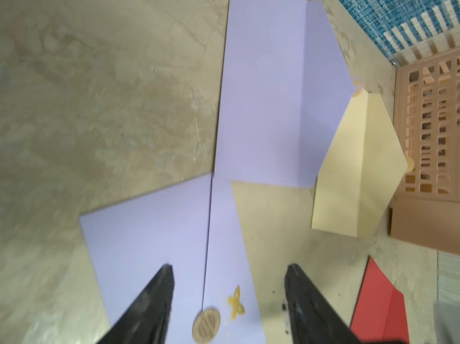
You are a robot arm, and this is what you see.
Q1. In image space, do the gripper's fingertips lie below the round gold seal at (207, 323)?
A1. No.

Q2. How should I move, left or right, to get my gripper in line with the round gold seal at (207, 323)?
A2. Left.

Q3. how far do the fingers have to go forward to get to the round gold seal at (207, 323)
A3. Around 25 mm.

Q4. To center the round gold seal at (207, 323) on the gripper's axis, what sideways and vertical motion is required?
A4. Left 20 mm and down 93 mm.

